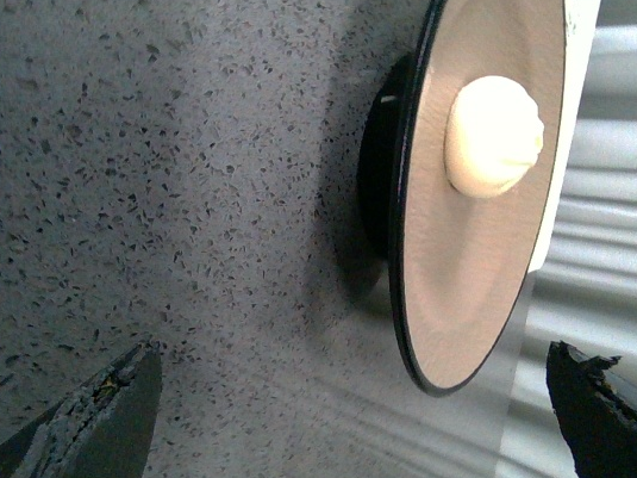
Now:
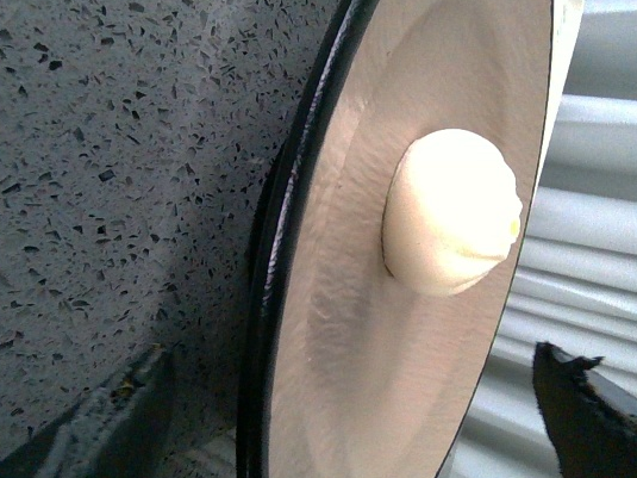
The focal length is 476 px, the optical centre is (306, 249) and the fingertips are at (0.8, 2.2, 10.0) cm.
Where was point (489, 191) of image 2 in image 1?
[517, 116]
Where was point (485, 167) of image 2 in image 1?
[513, 100]
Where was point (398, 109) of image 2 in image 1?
[449, 67]
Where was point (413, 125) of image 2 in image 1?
[460, 77]
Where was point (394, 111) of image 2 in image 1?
[446, 69]
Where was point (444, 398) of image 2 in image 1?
[499, 285]
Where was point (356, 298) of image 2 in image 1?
[430, 200]
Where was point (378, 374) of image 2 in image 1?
[449, 260]
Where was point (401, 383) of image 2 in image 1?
[465, 271]
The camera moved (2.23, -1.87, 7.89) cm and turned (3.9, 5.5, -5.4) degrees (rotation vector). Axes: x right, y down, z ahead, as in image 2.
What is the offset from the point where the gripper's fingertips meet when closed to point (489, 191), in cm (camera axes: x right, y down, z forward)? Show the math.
Same point in image 1: (517, 116)
Lens distortion: small, but the shift is too small to rely on once the turn is undone
Estimated depth ~ 14.9 cm
Right of the camera = (x - centre x) * depth / focal length = (489 - 306) * 14.9 / 476 = 5.7 cm
Down from the camera = (y - centre y) * depth / focal length = (191 - 249) * 14.9 / 476 = -1.8 cm
From the fingertips = (right, down, depth) - fingertips = (5.7, -1.8, 14.9) - (0.8, 2.2, 10.0) = (4.9, -4.0, 4.9) cm
Is that point where the fingertips would close? no
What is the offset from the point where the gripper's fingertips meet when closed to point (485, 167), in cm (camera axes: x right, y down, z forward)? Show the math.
Same point in image 1: (513, 100)
Lens distortion: small
Corrected for the turn = (513, 100) rotated by (-3.9, -5.5, 5.4) degrees = (469, 156)
Shift in x = 469 - 485 = -16 px
Pixels from centre = 469 - 306 = 163 px
Depth = (focal length * move right - pixels from centre * move ahead) / shift = (476 * 2.23 - 163 * 7.89) / (-16) = (1061.48 - 1286.07) / (-16) = -224.59 / (-16) = 14.0 cm
Right of the camera = (x - centre x) * depth / focal length = (485 - 306) * 14.0 / 476 = 5.3 cm
Down from the camera = (y - centre y) * depth / focal length = (167 - 249) * 14.0 / 476 = -2.4 cm
From the fingertips = (right, down, depth) - fingertips = (5.3, -2.4, 14.0) - (0.8, 2.2, 10.0) = (4.5, -4.6, 4.0) cm
Is that point where the fingertips would close? no
